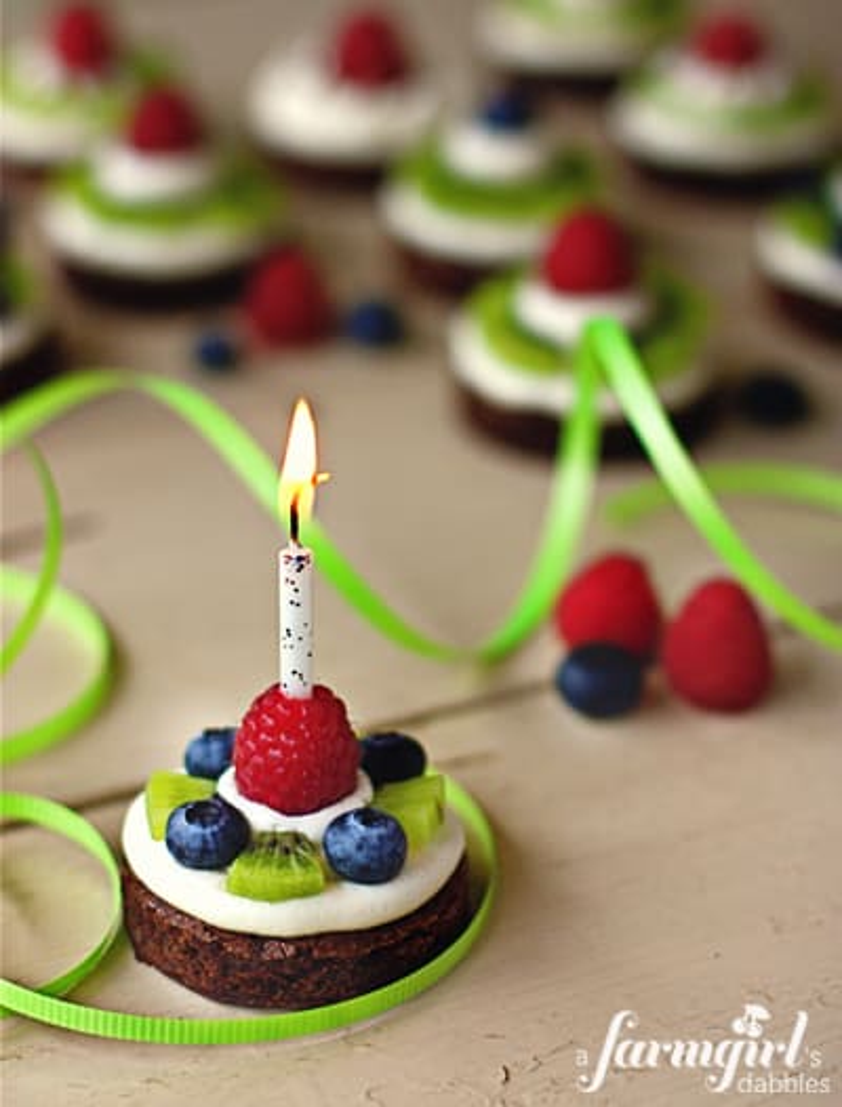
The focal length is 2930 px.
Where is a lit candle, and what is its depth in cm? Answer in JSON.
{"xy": [297, 556], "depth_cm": 45.6}
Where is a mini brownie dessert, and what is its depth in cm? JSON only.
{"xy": [295, 861], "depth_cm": 48.1}
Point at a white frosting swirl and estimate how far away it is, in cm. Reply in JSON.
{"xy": [295, 910], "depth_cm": 48.0}
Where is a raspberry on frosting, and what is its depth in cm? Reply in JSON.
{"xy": [295, 752], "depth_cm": 47.9}
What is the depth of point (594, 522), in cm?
64.2
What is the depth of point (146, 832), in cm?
49.8
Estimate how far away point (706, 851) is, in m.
0.53
